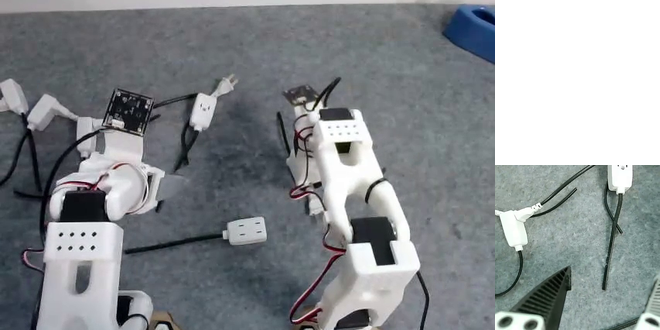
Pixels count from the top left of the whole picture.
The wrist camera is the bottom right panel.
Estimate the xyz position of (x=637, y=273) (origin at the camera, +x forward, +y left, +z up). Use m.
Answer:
(0.197, -0.076, -0.032)

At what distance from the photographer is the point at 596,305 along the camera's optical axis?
19.9 centimetres

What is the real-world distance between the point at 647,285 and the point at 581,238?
10.4 centimetres

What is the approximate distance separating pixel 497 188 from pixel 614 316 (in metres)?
0.263

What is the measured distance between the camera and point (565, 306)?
206mm

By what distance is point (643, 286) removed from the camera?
0.193 metres

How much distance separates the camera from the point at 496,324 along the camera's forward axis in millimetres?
69

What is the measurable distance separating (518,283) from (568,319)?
8.7cm

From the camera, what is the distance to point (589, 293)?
203 mm

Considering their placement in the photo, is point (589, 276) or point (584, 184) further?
point (584, 184)

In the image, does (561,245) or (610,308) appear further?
(561,245)

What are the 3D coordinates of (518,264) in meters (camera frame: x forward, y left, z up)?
(0.229, 0.086, -0.024)

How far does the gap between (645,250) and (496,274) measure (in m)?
0.214

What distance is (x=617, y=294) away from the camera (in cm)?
19.7

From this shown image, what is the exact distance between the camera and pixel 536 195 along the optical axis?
24.2cm

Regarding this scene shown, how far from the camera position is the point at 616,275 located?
20.1cm

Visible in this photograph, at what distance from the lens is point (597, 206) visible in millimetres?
220

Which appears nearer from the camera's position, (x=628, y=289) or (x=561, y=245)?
(x=628, y=289)

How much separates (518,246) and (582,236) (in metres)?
0.089

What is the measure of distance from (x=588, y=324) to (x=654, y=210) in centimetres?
17.1

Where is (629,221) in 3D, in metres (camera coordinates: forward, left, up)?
(0.209, -0.070, 0.035)
